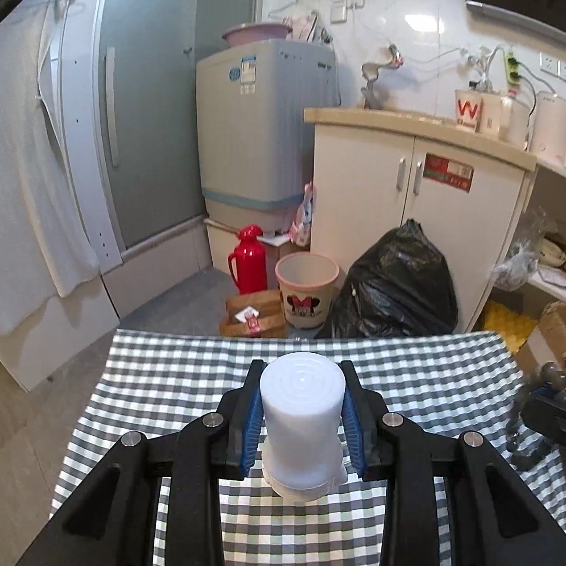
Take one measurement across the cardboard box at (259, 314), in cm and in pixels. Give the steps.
Actual size ≈ 16.8 cm
Edges: (227, 314), (283, 314)
Size in pixels = 283 - 227 = 56 px
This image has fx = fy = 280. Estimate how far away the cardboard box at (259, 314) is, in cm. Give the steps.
Distance from the camera = focal length * actual size / size in pixels = 280 * 16.8 / 56 = 84.0 cm
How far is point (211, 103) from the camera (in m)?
0.847
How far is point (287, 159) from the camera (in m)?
0.904
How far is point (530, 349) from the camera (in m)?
0.282
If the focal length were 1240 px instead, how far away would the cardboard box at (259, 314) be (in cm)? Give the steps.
Distance from the camera = focal length * actual size / size in pixels = 1240 * 16.8 / 56 = 372.0 cm
